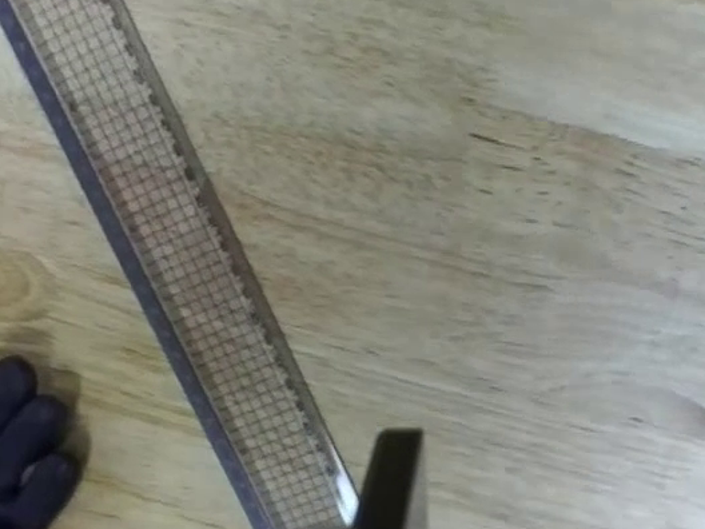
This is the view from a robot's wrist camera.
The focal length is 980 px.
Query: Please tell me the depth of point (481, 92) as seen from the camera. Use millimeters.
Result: about 359 mm
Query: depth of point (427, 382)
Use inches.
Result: about 15.2 in
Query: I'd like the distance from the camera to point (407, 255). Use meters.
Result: about 0.378 m
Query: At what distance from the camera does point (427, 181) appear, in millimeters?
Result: about 370 mm
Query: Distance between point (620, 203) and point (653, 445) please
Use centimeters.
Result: about 9.6 cm
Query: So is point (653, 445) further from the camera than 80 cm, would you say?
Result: no
